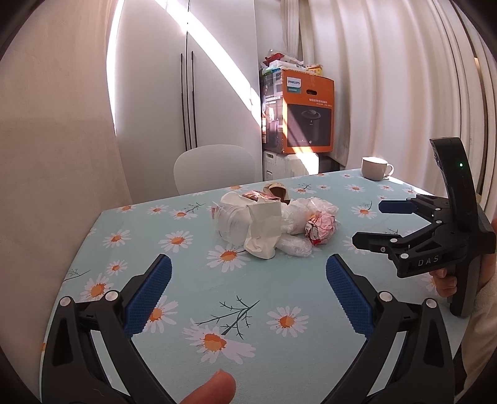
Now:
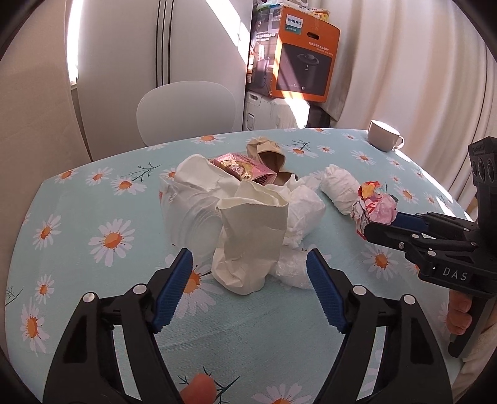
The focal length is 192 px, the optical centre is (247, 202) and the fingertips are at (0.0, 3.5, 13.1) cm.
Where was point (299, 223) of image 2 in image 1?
[289, 216]
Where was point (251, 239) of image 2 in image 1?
[264, 224]
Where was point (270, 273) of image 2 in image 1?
[278, 247]
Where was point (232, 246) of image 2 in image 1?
[255, 228]
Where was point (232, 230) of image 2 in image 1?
[254, 216]
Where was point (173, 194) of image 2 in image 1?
[220, 209]
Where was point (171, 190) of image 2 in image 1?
[219, 208]
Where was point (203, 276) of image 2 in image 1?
[239, 253]
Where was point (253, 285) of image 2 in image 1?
[268, 253]
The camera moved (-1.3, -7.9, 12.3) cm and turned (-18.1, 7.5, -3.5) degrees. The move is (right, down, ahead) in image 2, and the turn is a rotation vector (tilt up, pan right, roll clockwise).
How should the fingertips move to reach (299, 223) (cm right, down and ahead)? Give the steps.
In image 1: (289, 216)
Lens distortion: small
Without the rotation = (289, 216) rotated by (18.1, -7.5, 3.5) degrees = (265, 156)
Shift in y = 156 - 223 = -67 px
Pixels from centre = 156 - 202 = -46 px
Depth = (focal length · move down - pixels from centre · move ahead) / shift = (192 · (-7.9) - (-46) · 12.3) / (-67) = (-1516.8 - (-565.8)) / (-67) = -951 / (-67) = 14.2 cm
Right of the camera = (x - centre x) · depth / focal length = (299 - 247) · 14.2 / 192 = 3.8 cm
Down from the camera = (y - centre y) · depth / focal length = (223 - 202) · 14.2 / 192 = 1.6 cm
From the fingertips = (right, down, depth) - fingertips = (3.8, 1.6, 14.2) - (0.0, 3.5, 13.1) = (3.8, -1.9, 1.1) cm
Between the fingers? no
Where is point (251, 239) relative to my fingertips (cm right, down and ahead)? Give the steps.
In image 1: (264, 224)
Lens distortion: small
Without the rotation = (264, 224) rotated by (18.1, -7.5, 3.5) degrees = (239, 163)
Shift in y = 163 - 239 = -76 px
Pixels from centre = 163 - 202 = -39 px
Depth = (focal length · move down - pixels from centre · move ahead) / shift = (192 · (-7.9) - (-39) · 12.3) / (-76) = (-1516.8 - (-479.7)) / (-76) = -1037.1 / (-76) = 13.6 cm
Right of the camera = (x - centre x) · depth / focal length = (251 - 247) · 13.6 / 192 = 0.3 cm
Down from the camera = (y - centre y) · depth / focal length = (239 - 202) · 13.6 / 192 = 2.6 cm
From the fingertips = (right, down, depth) - fingertips = (0.3, 2.6, 13.6) - (0.0, 3.5, 13.1) = (0.3, -0.9, 0.5) cm
Between the fingers? maybe
